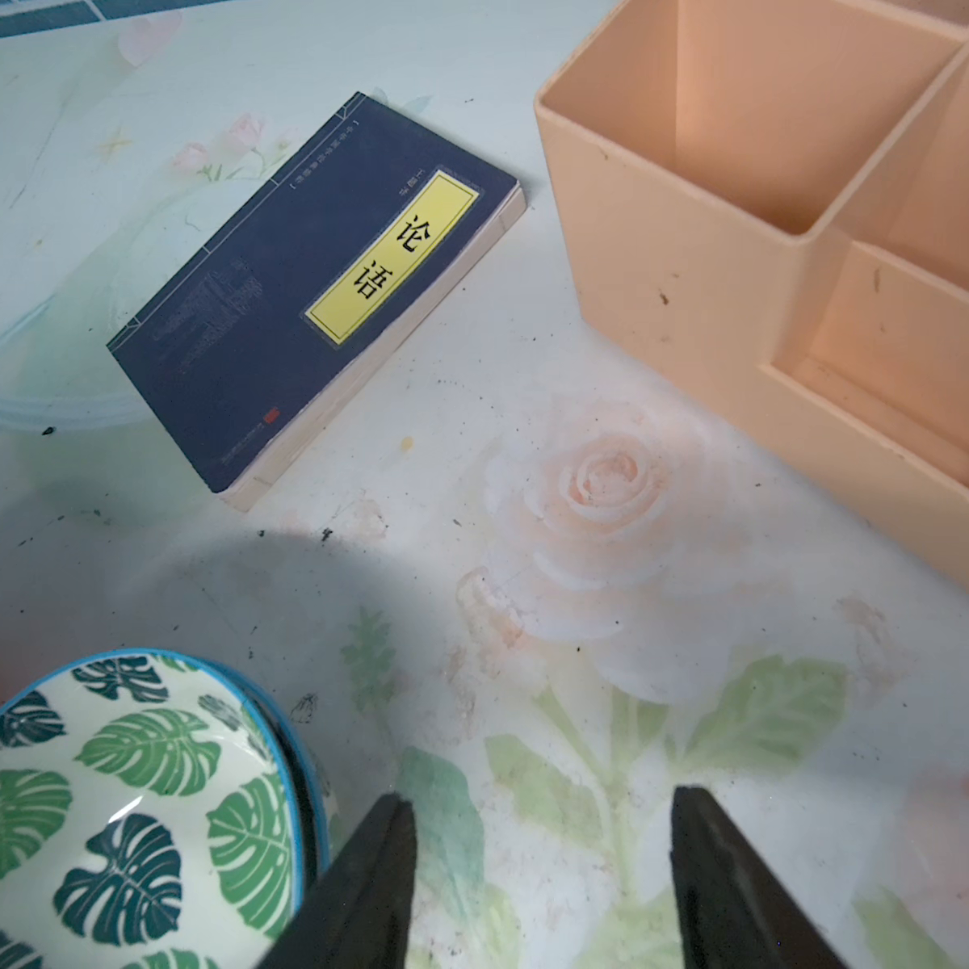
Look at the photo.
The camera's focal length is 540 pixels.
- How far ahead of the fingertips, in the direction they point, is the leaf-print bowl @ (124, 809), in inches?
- Approx. 2.2in
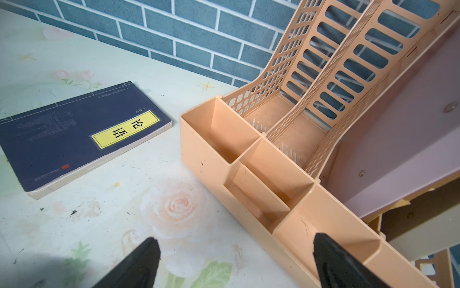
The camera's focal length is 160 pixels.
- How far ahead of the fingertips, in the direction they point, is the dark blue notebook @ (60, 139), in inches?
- Approx. 5.4in
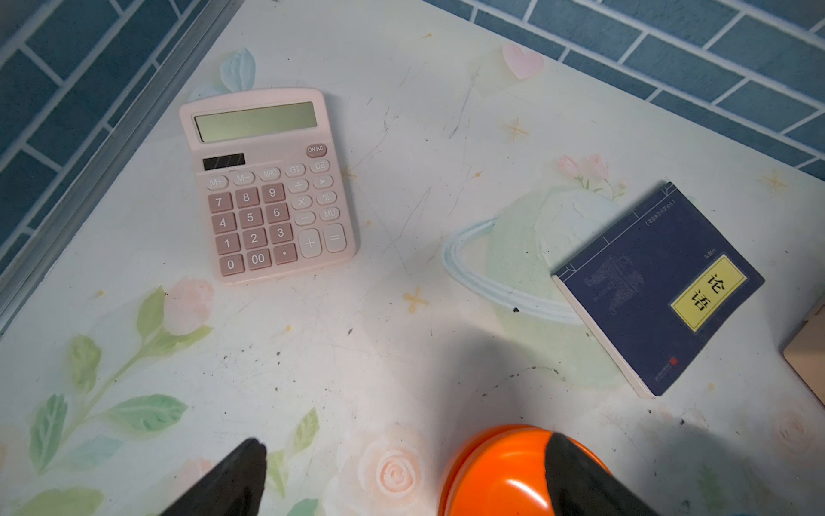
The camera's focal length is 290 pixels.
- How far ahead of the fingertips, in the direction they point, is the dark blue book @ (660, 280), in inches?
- Approx. 7.3in
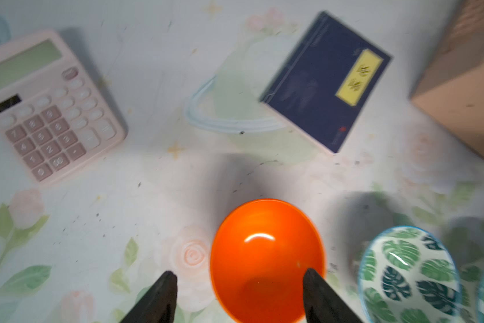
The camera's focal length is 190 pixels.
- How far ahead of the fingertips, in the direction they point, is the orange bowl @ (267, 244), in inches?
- Approx. 4.4in
